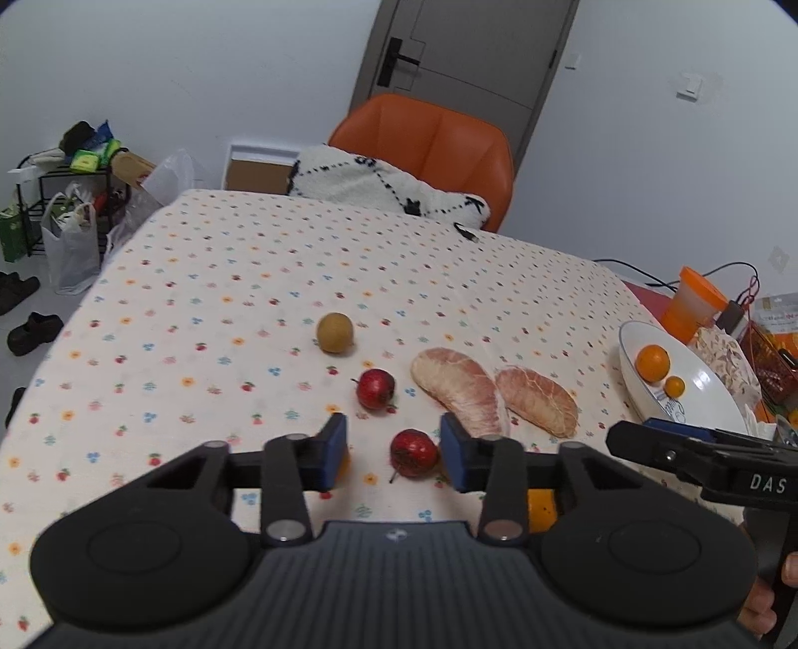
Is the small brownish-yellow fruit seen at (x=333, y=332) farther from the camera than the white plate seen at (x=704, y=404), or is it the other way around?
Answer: white plate
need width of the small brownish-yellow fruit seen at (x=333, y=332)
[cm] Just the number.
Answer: 2.4
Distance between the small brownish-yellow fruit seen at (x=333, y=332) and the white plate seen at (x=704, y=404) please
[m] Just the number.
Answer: 0.415
